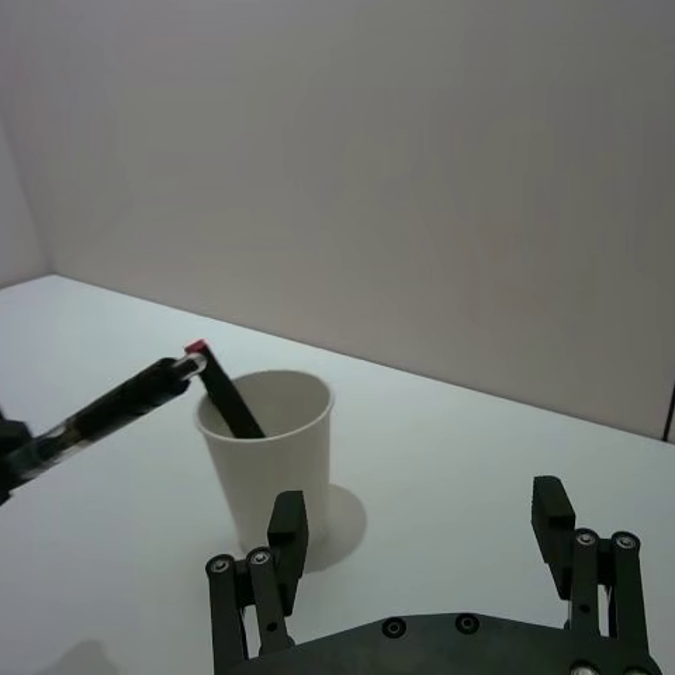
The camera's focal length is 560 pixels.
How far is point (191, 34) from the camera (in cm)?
58.5
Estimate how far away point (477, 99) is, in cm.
46.3
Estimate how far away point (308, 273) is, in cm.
64.2
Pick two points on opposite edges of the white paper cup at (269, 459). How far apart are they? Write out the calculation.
Actual size ≈ 6.9 cm
Endpoints: (216, 465), (328, 453)
Apparent size = √((328 - 216)² + (465 - 453)²) = 113 px
